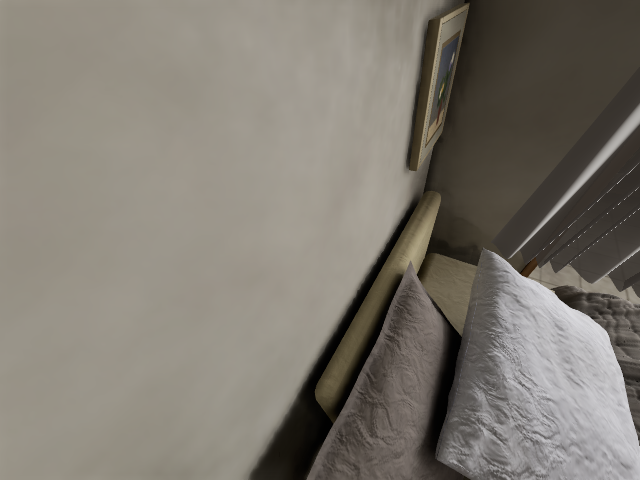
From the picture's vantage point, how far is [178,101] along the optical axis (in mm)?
158

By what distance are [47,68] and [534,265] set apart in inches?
58.36

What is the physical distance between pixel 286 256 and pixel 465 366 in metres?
0.532

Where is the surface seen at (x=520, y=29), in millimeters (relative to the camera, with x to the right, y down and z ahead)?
(562, -591, 655)

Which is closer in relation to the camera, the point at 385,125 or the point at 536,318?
the point at 385,125

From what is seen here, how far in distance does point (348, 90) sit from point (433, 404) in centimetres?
65.7

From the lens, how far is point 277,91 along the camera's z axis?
224 mm

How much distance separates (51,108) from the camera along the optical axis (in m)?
0.114

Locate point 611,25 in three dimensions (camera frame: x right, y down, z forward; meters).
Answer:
(0.717, -0.528, 0.574)

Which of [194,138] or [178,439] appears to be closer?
[194,138]

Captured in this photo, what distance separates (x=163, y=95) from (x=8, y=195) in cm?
9.5

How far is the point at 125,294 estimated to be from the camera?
168 millimetres

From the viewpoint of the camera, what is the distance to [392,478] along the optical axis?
1.442 feet

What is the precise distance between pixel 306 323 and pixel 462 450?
38.7cm

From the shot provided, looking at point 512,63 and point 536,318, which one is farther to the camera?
point 512,63

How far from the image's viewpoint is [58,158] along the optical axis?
12.1 centimetres

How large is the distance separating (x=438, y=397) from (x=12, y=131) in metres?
0.745

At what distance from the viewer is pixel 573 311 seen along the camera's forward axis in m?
0.700

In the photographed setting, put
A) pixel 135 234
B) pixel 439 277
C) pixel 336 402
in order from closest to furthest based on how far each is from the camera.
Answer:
1. pixel 135 234
2. pixel 336 402
3. pixel 439 277

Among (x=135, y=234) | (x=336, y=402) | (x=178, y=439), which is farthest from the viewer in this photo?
(x=336, y=402)

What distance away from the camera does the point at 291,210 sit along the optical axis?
0.989ft

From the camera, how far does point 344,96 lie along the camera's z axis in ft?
1.050

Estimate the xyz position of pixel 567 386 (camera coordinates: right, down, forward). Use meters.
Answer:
(0.550, 0.326, 0.519)
